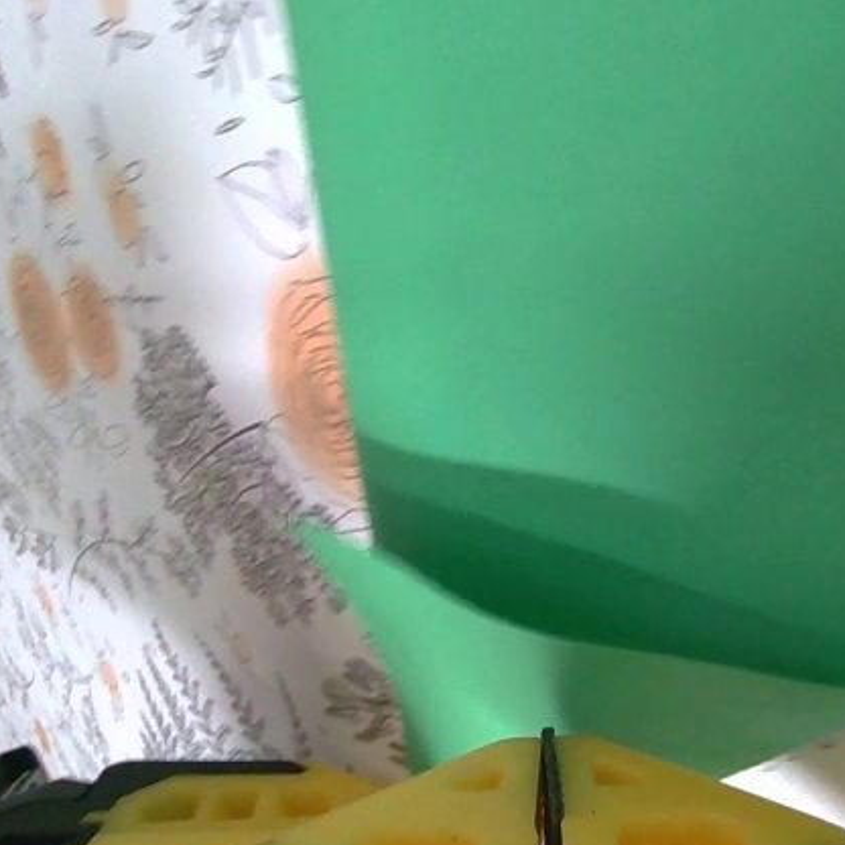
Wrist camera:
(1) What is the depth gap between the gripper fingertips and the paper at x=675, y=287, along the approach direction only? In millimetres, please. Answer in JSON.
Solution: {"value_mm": 12}
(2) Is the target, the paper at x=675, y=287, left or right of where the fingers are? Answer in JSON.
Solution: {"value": "right"}
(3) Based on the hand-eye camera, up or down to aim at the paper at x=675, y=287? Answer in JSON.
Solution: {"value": "up"}
